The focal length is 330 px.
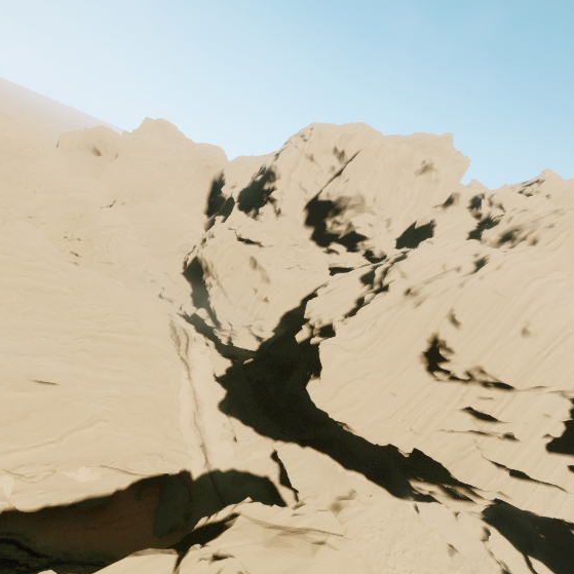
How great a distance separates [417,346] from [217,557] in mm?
26655

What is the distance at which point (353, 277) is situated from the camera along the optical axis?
152ft

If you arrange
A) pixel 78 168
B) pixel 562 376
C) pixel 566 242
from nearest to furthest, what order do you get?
1. pixel 562 376
2. pixel 566 242
3. pixel 78 168

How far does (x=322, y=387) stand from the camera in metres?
31.3

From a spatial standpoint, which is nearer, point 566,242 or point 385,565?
point 385,565

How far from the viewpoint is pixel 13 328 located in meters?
28.0

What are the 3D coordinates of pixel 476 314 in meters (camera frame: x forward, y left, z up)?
(31.90, -18.37, -2.73)

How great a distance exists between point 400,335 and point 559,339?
13.2 meters

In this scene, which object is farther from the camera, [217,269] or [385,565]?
[217,269]

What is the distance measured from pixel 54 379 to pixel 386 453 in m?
37.8

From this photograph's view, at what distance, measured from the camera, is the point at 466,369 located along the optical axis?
31066 millimetres

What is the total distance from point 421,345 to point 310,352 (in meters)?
11.5

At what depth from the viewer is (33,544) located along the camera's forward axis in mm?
23938

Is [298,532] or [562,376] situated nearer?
[298,532]

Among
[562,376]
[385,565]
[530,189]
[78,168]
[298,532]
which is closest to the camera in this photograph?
[298,532]

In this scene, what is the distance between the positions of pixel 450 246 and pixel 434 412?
2180 centimetres

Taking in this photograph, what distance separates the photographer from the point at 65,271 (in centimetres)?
3711

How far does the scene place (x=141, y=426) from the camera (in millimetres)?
30339

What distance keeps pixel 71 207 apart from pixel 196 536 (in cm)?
5818

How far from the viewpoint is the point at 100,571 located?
1319 cm

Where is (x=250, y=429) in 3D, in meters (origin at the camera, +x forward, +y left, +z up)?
(44.63, 5.11, -19.89)

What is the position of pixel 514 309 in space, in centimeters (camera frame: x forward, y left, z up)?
(3088, -2128, -216)

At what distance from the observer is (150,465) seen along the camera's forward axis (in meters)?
29.8
